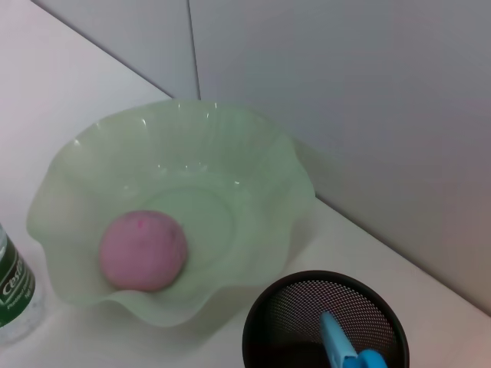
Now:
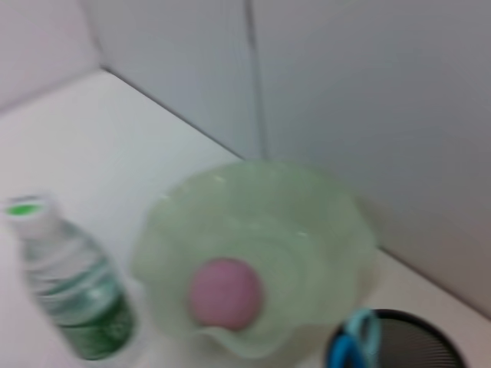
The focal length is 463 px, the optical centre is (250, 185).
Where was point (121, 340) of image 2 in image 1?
[15, 309]
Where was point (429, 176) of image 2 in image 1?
[372, 119]
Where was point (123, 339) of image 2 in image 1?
[19, 307]
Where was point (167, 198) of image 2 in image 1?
[75, 141]
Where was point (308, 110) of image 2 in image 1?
[240, 40]
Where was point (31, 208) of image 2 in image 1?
out of view
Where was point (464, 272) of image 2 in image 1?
[404, 225]
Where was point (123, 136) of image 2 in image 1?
[31, 68]
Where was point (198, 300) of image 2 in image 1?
[108, 260]
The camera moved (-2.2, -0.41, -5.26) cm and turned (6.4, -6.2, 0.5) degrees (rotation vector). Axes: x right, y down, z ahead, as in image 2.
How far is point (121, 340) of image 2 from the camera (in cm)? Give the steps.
Match in image 1: (15, 309)
Lens distortion: small
With the camera's turn undone = (15, 309) rotated by (-6.4, 6.2, -0.5) degrees = (69, 361)
Parallax in x = 69 − 121 = -52 px
Pixels from centre = 69 − 250 = -181 px
Depth = (focal length × move right − pixels from centre × move ahead) ÷ parallax = (463 × (-2.2) − (-181) × (-5.26)) ÷ (-52) = (-1018.6 − 952.06) ÷ (-52) = -1970.66 ÷ (-52) = 37.9 cm
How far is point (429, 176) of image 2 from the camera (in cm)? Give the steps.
Match in image 1: (372, 119)
Lens distortion: small
With the camera's turn undone = (372, 119) rotated by (-6.4, 6.2, -0.5) degrees = (426, 169)
Parallax in y = 169 − 176 = -7 px, too small to triangulate
Estimated depth ≈ 36.7 cm
